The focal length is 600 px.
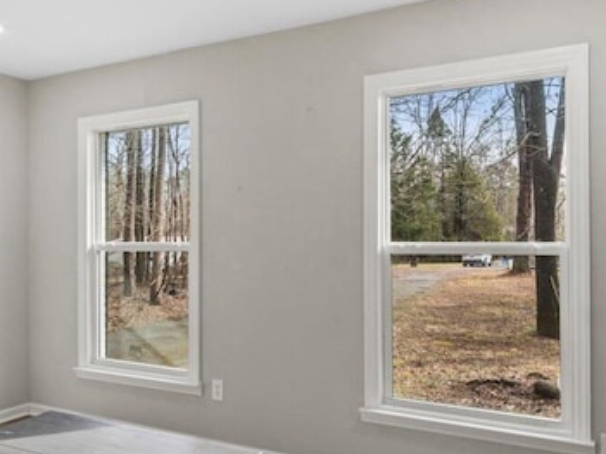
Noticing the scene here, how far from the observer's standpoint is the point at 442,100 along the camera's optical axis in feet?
9.65

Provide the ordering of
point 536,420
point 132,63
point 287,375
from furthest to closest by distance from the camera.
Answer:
point 132,63
point 287,375
point 536,420

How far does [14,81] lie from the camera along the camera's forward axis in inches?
162

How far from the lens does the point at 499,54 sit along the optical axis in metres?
2.74

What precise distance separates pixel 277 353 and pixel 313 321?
0.29 m

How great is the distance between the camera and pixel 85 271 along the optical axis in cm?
394

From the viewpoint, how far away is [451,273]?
114 inches

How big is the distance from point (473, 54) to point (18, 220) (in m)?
3.17

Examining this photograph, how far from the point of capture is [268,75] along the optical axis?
3283 mm

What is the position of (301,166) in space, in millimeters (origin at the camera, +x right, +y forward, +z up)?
(-13, 3171, 317)

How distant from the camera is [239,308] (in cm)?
333

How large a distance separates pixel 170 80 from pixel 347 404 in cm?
215

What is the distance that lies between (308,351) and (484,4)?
187 cm

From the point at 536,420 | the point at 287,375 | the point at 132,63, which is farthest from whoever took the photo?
the point at 132,63

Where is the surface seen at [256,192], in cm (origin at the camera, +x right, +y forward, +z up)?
(-26, 330, 19)

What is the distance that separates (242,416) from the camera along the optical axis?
330 centimetres

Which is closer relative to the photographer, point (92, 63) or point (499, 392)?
point (499, 392)

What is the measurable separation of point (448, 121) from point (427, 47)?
363 mm

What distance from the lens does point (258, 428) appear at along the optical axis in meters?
3.25

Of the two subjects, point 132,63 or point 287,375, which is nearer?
point 287,375

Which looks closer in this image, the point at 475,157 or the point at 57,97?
the point at 475,157

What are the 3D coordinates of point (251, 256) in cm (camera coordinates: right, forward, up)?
(-29, 330, -16)

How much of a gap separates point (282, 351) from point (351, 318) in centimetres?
45
